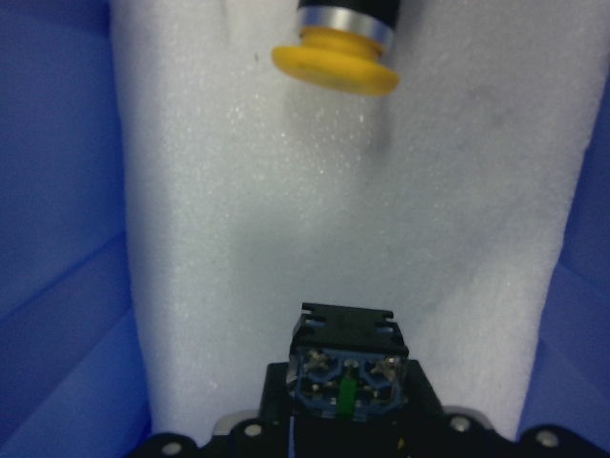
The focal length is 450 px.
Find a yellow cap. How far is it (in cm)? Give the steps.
Position in the image: (341, 64)
Edge pixels: (330, 88), (344, 31)
Size in pixels = √((344 - 330)² + (88 - 31)²) = 59 px
True size ≈ 2.2 cm
Distance = focal length · true size / size in pixels = 450 · 2.2 / 59 = 16.8 cm
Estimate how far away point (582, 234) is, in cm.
19.7
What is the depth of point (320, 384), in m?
0.138
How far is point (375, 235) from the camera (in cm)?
21.0
